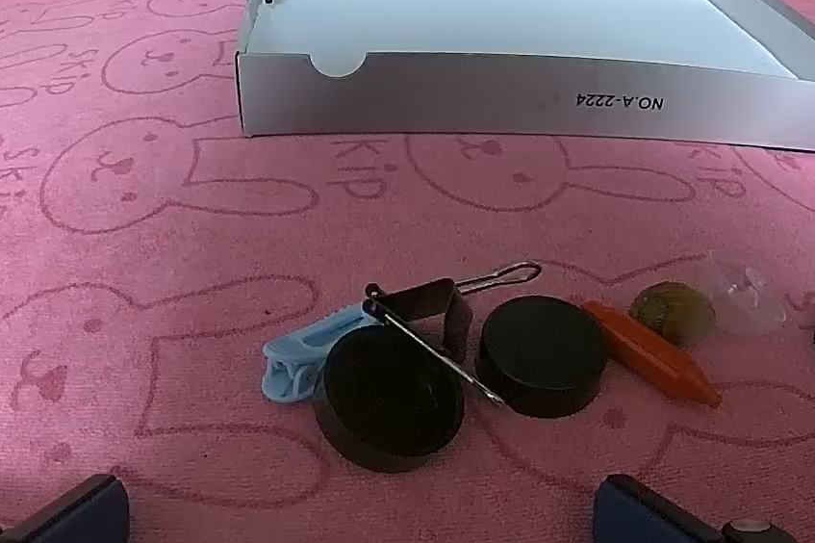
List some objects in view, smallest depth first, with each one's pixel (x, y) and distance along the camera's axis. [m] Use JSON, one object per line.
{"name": "black round cap", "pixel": [382, 401], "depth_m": 0.158}
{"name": "blue plastic clip", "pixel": [294, 361], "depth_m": 0.169}
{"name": "orange plastic carrot", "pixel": [665, 366], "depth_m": 0.174}
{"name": "black round cap", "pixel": [545, 356], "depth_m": 0.176}
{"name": "brown nut", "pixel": [676, 311], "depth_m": 0.183}

